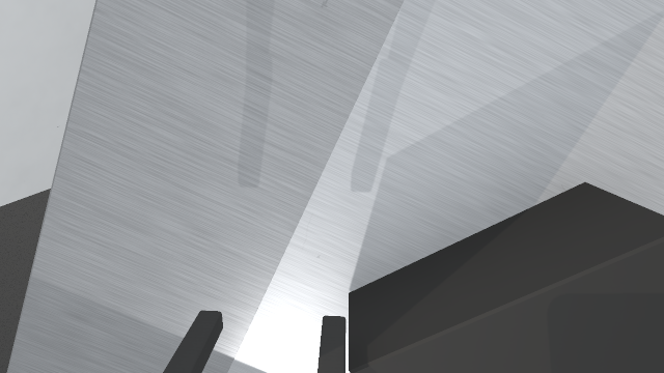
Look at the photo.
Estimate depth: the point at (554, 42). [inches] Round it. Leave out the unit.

5

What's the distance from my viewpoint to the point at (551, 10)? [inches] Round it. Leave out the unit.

5

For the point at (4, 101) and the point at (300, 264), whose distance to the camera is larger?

point at (4, 101)

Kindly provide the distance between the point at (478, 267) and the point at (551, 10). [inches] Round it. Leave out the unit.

4

